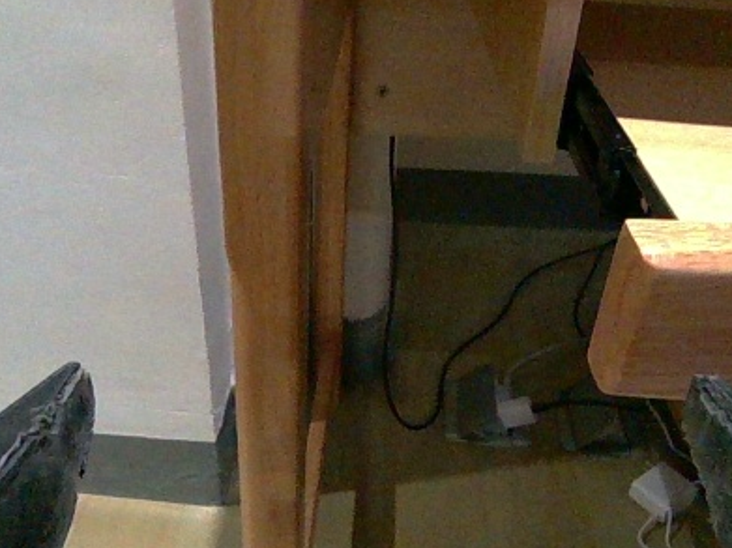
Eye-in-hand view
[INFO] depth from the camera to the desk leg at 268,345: 394 mm.
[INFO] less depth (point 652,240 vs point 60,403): Point 60,403.
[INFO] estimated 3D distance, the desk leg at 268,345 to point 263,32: 168 mm.
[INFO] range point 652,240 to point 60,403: 153 mm.
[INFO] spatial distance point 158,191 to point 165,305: 131 mm.
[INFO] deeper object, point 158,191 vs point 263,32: Point 158,191.
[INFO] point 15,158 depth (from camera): 651 mm.
